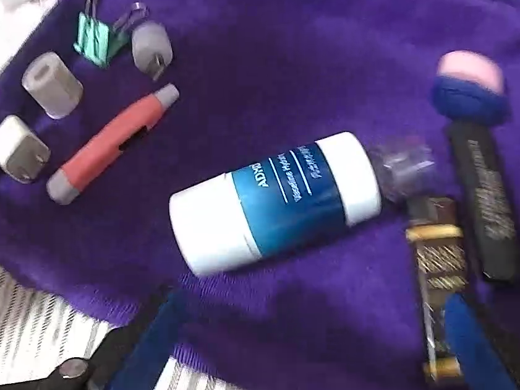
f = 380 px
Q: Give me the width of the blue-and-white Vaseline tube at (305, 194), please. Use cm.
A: 3.4 cm.
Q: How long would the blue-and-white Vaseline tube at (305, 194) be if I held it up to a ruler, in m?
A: 0.075 m.
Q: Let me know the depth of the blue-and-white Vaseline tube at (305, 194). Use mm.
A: 133 mm.
